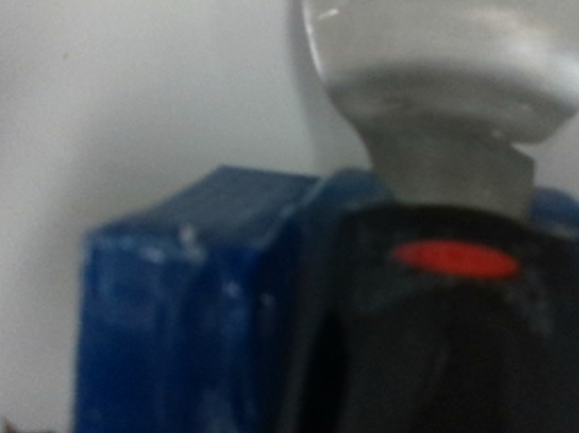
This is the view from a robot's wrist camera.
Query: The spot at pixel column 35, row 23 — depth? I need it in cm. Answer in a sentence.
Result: The z-distance from the camera to the spot at pixel column 35, row 23 is 11.8 centimetres.
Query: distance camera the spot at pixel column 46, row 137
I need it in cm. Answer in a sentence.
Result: The estimated depth of the spot at pixel column 46, row 137 from the camera is 11.1 centimetres.
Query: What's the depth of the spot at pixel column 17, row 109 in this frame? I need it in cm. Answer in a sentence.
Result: In this image, the depth of the spot at pixel column 17, row 109 is roughly 11.4 centimetres.
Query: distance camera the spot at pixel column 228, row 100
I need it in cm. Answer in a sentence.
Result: From the lens, the spot at pixel column 228, row 100 is about 11.0 centimetres away.
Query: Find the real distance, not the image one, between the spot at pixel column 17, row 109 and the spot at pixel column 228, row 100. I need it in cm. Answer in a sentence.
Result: The 3D distance between the spot at pixel column 17, row 109 and the spot at pixel column 228, row 100 comes to 3.4 centimetres.
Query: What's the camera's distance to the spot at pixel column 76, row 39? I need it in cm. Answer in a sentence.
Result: From the lens, the spot at pixel column 76, row 39 is about 11.6 centimetres away.
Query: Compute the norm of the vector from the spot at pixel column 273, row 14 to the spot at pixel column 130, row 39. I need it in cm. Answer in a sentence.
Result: As the crow flies, the spot at pixel column 273, row 14 to the spot at pixel column 130, row 39 is 2.4 centimetres.
